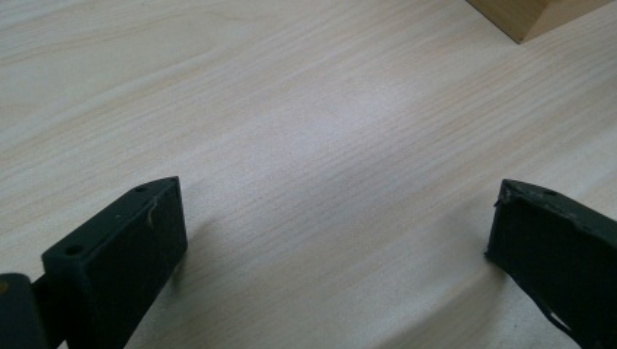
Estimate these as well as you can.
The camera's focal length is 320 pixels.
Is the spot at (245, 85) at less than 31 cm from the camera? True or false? True.
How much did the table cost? The photo can't show its price.
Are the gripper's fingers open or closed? Open, with a gap between them.
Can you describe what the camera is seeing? The view looks down at a pale, wood-grained surface that is mostly bare. Two black gripper fingers reach in from the lower left and lower right. A corner of a brown, box-like object shows at the top right.
